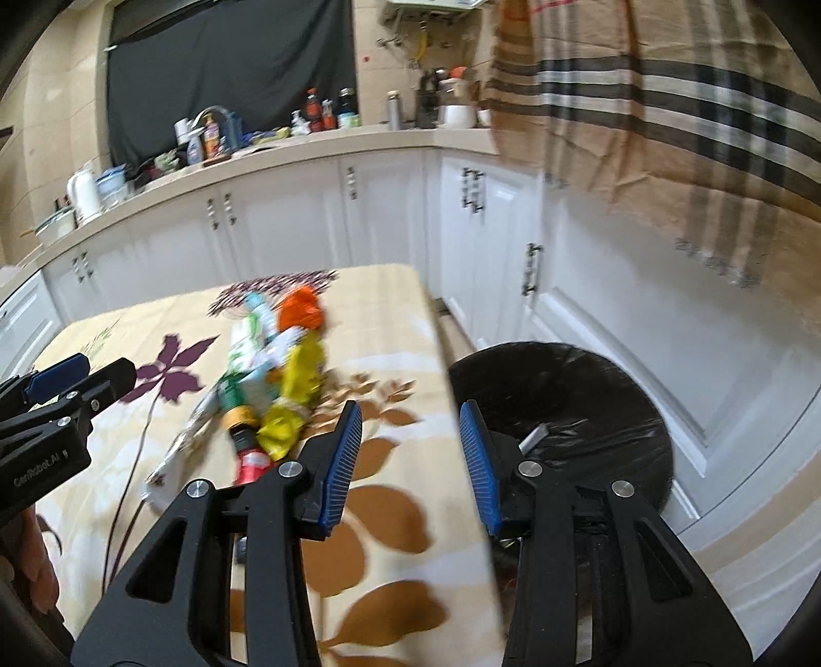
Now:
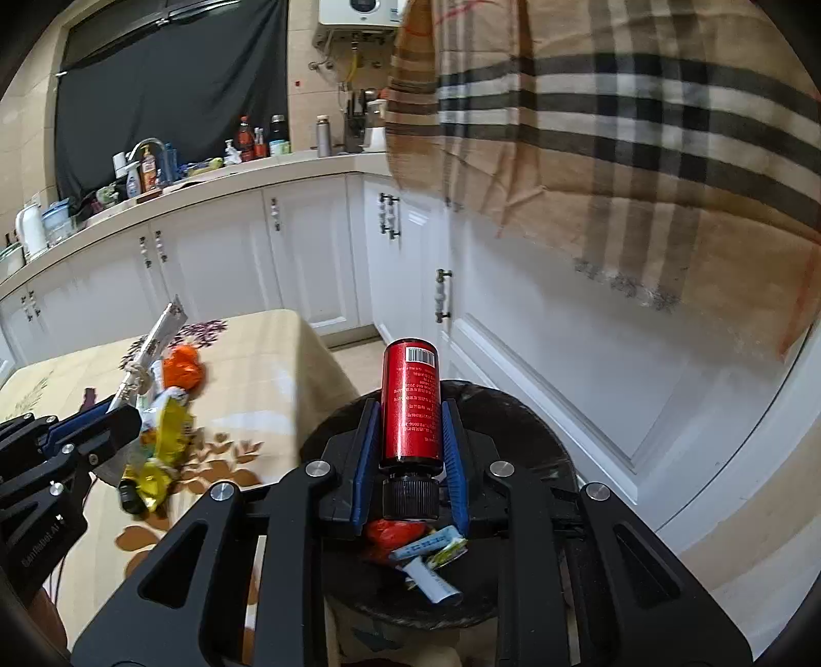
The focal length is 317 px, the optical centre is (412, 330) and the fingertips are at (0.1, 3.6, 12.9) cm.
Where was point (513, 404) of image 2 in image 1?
[613, 368]
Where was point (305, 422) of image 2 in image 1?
[444, 366]
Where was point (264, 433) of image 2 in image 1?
[411, 372]
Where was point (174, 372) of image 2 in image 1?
[295, 312]
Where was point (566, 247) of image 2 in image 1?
[668, 227]
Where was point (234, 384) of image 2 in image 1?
[363, 327]
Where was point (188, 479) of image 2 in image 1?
[322, 422]
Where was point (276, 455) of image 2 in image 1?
[431, 393]
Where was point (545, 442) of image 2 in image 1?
[640, 405]
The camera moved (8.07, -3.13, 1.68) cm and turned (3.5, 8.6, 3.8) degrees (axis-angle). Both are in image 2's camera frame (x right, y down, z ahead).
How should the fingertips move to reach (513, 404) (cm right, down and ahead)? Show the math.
In image 1: (613, 368)
Lens distortion: too large to triangulate
Depth ≈ 33.4 cm
Right of the camera ≈ 11.2 cm
Down from the camera ≈ 8.3 cm
Offset = (right, down, depth) - fingertips = (11.2, 8.3, 33.4) - (0.1, 3.6, 12.9) = (11.1, 4.7, 20.5) cm
If I closed now, would that point be between the fingertips? no
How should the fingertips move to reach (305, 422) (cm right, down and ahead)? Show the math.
In image 1: (444, 366)
Lens distortion: too large to triangulate
Depth ≈ 25.1 cm
Right of the camera ≈ -9.1 cm
Down from the camera ≈ 7.8 cm
Offset = (right, down, depth) - fingertips = (-9.1, 7.8, 25.1) - (0.1, 3.6, 12.9) = (-9.2, 4.2, 12.2) cm
If I closed now, would that point be between the fingertips? no
